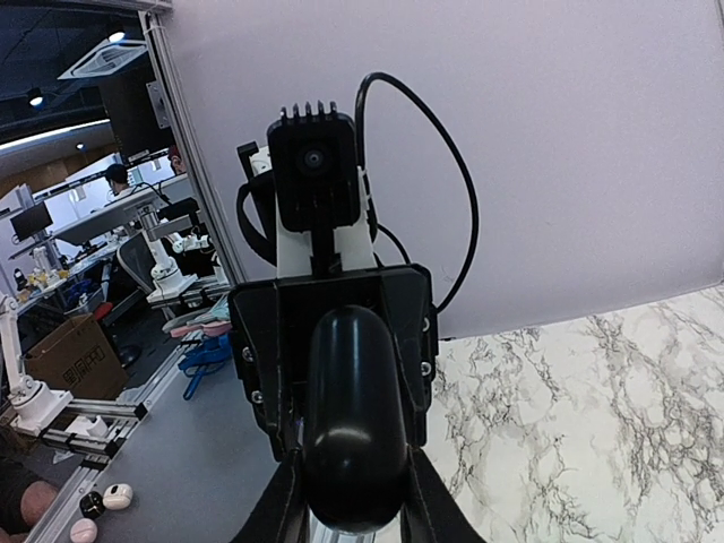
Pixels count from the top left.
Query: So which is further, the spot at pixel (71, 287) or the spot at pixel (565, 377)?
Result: the spot at pixel (71, 287)
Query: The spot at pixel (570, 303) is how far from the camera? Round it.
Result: 66 cm
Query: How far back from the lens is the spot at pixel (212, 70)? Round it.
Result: 60 cm
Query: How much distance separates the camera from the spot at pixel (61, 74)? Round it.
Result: 311 cm
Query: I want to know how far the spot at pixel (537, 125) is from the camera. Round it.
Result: 55 cm
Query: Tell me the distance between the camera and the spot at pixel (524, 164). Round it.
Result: 58 cm
